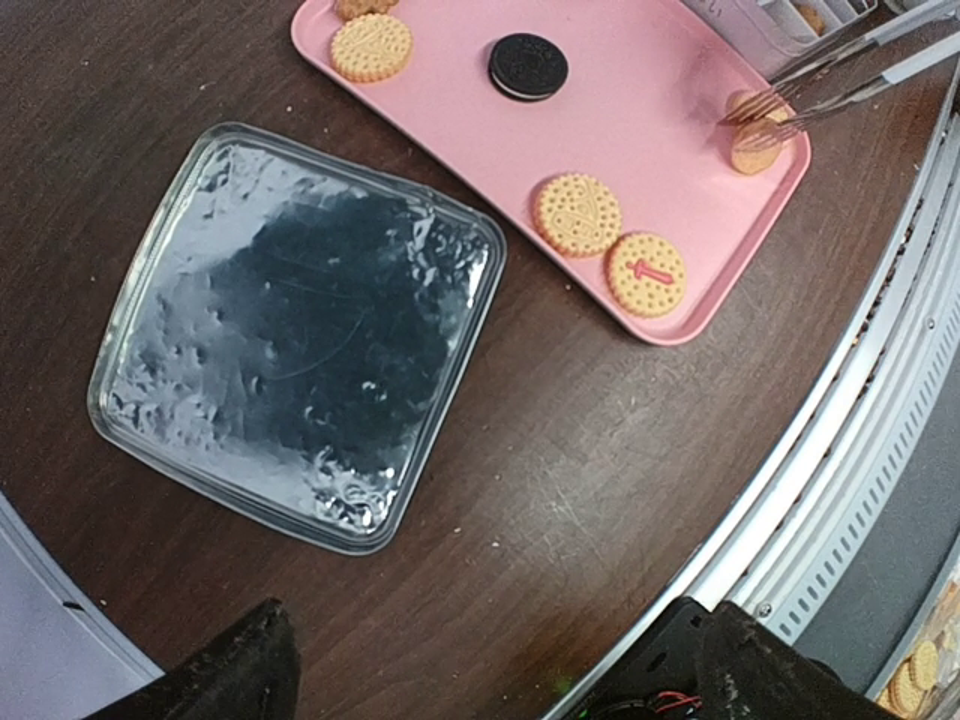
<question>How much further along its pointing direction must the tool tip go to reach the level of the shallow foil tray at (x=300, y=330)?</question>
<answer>~16.6 cm</answer>
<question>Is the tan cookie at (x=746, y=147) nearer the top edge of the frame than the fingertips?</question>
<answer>yes</answer>
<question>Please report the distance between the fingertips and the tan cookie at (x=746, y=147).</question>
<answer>~32.7 cm</answer>
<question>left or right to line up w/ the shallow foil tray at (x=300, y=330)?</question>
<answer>left</answer>
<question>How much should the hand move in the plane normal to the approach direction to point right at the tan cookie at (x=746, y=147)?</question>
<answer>right: 16.4 cm and up: 10.8 cm</answer>
